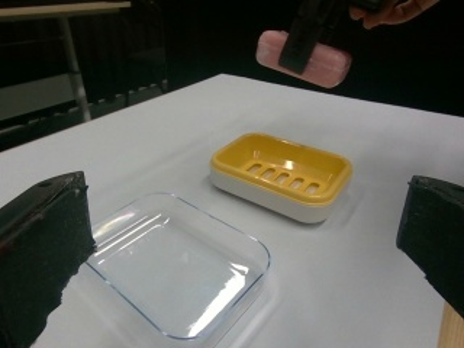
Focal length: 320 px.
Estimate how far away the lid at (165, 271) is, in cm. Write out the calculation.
Actual span ≈ 9.1 cm
Edges: (135, 309), (212, 216)
Apparent span = √((212 - 135)² + (309 - 216)²) = 121 px
Distance = focal length · actual span / apparent span = 320 · 9.1 / 121 = 24.1 cm
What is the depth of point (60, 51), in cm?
192.2
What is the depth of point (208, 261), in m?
0.254
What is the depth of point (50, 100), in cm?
176.7
